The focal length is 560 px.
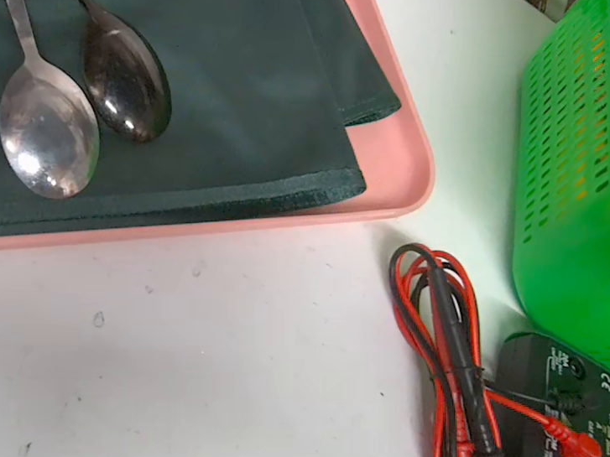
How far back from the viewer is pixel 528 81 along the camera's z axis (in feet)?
1.248

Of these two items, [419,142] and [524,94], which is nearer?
[419,142]

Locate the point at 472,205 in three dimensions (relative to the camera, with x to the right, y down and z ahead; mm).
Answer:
(87, -12, 332)

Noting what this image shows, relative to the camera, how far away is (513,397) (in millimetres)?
257

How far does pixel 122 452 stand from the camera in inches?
7.42

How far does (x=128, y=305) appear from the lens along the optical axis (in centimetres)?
20.8

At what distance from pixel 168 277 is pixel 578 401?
0.181 metres

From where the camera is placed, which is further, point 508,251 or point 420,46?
point 420,46

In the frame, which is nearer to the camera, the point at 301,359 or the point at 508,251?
the point at 301,359

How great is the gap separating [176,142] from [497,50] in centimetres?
25.6

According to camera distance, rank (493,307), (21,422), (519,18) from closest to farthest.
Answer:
(21,422), (493,307), (519,18)

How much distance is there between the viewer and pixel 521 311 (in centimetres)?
31.8

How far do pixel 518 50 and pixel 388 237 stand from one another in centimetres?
19.9

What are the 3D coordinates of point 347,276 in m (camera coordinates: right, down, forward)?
(0.017, 0.020, 0.269)

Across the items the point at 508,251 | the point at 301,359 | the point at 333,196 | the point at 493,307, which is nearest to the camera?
the point at 301,359

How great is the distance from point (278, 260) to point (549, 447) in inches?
5.17

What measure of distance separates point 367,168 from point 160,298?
13.0 cm

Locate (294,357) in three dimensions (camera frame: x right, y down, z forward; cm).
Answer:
(-0.6, 5.0, 23.8)

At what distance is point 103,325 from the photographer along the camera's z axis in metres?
0.200

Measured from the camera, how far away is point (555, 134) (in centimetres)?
32.3

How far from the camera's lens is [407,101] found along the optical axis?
31.7 centimetres

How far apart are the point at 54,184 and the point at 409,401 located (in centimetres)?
17.3

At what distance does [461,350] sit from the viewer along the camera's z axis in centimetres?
25.1
